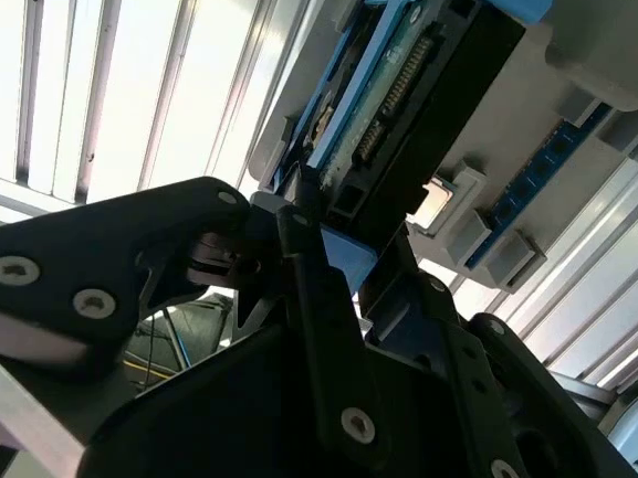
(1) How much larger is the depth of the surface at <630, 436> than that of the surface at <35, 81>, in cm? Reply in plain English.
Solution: The distance from the camera to the surface at <630, 436> exceeds that to the surface at <35, 81> by 11.4 cm.
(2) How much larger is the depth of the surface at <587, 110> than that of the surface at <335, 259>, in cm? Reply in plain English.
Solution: The distance from the camera to the surface at <587, 110> exceeds that to the surface at <335, 259> by 11.4 cm.
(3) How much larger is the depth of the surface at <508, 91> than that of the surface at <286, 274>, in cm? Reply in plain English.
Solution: The distance from the camera to the surface at <508, 91> exceeds that to the surface at <286, 274> by 15.7 cm.
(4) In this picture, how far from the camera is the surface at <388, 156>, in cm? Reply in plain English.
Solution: The estimated depth of the surface at <388, 156> from the camera is 11.5 cm.
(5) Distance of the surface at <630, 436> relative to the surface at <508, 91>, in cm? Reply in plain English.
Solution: As the crow flies, the surface at <508, 91> to the surface at <630, 436> is 32.8 cm.
